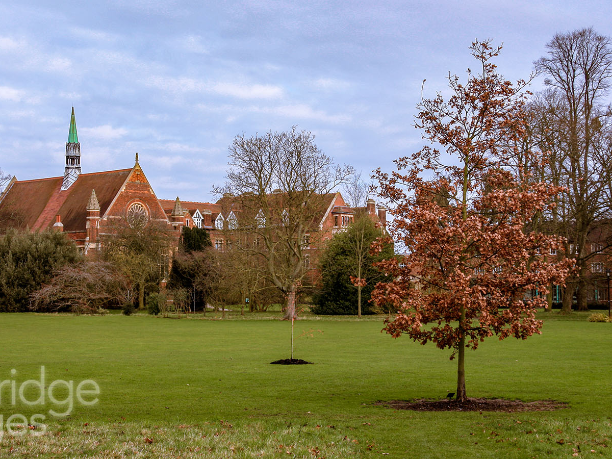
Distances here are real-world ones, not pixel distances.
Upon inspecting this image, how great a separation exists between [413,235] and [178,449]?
5.82m

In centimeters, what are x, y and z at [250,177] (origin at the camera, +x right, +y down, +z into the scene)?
(-338, -316, 4191)

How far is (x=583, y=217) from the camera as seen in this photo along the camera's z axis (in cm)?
4133

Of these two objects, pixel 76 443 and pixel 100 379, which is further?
pixel 100 379

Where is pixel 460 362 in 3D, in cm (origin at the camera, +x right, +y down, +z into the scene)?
(267, 230, 1208)

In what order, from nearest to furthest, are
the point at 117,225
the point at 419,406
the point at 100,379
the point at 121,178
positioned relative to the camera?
the point at 419,406 < the point at 100,379 < the point at 117,225 < the point at 121,178

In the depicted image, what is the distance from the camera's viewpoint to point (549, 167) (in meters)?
41.2

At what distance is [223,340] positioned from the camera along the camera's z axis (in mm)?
24840

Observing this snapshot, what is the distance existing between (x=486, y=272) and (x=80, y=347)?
1401 centimetres

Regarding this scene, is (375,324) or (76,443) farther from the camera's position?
(375,324)

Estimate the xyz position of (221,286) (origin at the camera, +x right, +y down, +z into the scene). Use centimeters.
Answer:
(-532, 359, 4292)

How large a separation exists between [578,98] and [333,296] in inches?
776

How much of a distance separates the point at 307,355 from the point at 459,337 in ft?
26.6

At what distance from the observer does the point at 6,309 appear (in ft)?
153

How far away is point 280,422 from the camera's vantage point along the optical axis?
9.85m

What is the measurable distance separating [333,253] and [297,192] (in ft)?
20.0

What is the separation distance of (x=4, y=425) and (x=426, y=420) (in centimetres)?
602

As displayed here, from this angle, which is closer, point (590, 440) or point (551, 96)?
point (590, 440)

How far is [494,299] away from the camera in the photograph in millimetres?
11592

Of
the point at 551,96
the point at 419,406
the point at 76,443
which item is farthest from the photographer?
the point at 551,96

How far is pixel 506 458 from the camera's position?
7.99 metres

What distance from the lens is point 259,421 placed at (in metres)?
9.87

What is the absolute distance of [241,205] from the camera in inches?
1665
